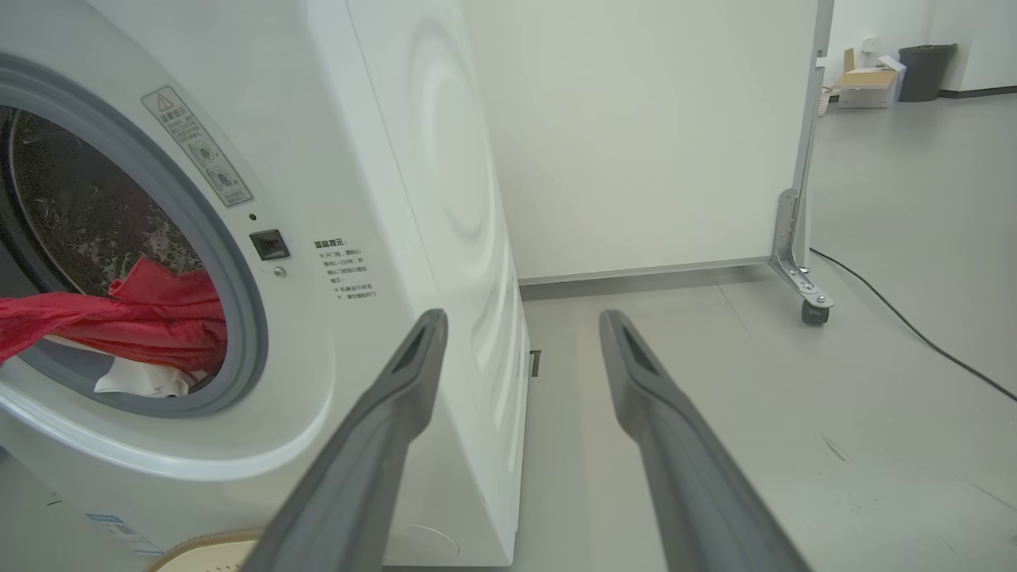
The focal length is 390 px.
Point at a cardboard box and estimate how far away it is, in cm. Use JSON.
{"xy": [867, 84], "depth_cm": 195.8}
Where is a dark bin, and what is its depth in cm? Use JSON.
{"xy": [926, 58], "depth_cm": 185.1}
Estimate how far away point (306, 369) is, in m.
0.309
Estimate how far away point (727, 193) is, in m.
0.750
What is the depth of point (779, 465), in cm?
48.8
